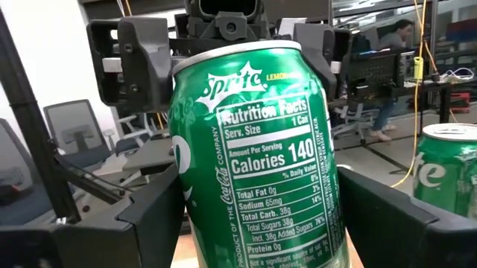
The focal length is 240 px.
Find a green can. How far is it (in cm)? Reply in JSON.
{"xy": [446, 157], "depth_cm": 21.8}
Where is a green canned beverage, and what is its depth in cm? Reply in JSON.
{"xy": [249, 126], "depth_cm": 7.3}
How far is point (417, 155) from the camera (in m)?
0.249
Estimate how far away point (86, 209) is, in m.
2.669
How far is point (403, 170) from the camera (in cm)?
235.4
